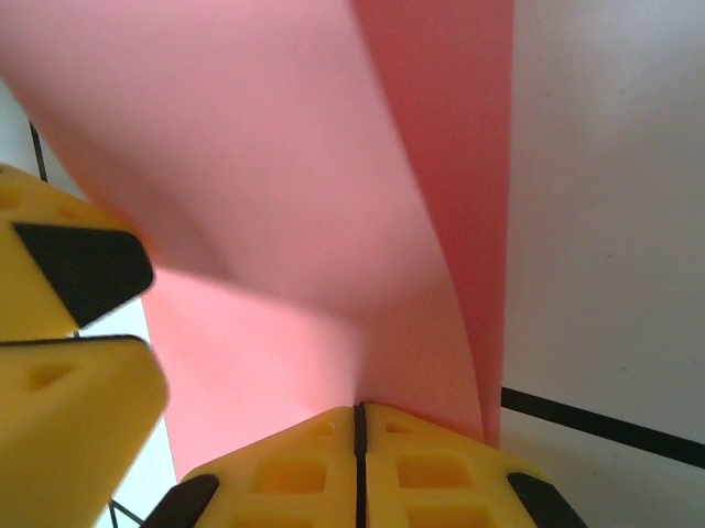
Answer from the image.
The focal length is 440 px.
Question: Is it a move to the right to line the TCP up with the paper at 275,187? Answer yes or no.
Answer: No.

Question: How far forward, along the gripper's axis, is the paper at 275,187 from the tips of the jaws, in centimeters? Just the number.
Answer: 1.8

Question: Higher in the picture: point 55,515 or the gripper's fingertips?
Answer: The gripper's fingertips.

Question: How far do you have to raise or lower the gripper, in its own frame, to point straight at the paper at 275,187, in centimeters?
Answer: up by 4.8

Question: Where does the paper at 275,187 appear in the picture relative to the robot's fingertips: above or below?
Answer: Above.

